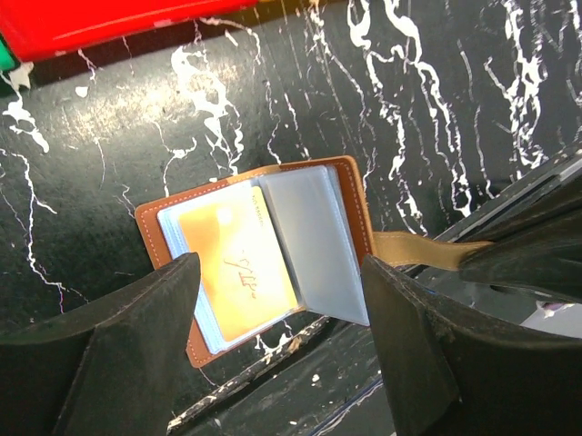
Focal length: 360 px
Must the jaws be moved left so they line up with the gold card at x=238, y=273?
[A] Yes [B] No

A

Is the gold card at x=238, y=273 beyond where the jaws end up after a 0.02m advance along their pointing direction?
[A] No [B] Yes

B

